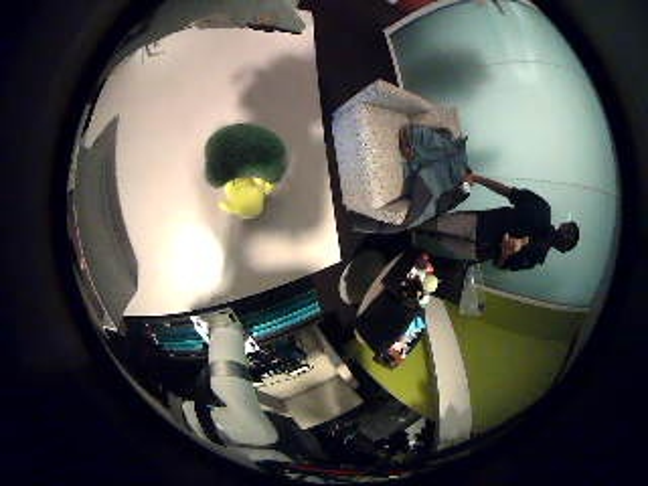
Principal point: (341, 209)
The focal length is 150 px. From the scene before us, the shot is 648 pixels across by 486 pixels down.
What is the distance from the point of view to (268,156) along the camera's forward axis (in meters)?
0.212

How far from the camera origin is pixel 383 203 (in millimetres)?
937

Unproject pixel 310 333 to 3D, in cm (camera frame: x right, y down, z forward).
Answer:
(-25.1, 102.6, 97.3)

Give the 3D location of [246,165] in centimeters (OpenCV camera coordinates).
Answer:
(-14.0, -6.0, 19.3)

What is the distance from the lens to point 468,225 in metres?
0.846

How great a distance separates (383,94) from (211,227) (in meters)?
0.959

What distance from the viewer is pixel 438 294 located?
41.93 inches

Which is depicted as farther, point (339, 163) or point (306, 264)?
point (339, 163)

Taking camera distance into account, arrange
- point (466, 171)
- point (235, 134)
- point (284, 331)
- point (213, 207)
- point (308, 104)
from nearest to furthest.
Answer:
point (235, 134), point (213, 207), point (308, 104), point (284, 331), point (466, 171)

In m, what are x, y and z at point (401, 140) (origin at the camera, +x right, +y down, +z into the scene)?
(0.409, -0.445, 0.940)

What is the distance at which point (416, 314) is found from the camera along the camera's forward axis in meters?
0.669

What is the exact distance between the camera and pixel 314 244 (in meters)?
0.357

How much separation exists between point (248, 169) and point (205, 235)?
6.60 inches

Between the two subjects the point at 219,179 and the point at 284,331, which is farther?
the point at 284,331

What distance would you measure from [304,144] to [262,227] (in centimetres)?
20.1

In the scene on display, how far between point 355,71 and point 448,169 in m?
1.308

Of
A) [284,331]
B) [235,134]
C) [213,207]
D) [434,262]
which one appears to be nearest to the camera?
[235,134]

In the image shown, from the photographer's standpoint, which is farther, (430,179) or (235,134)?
(430,179)

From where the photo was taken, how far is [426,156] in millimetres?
923

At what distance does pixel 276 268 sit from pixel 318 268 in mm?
110

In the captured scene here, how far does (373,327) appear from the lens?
73.4cm

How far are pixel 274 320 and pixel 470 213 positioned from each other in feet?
4.157

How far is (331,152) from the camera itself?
116.8 centimetres
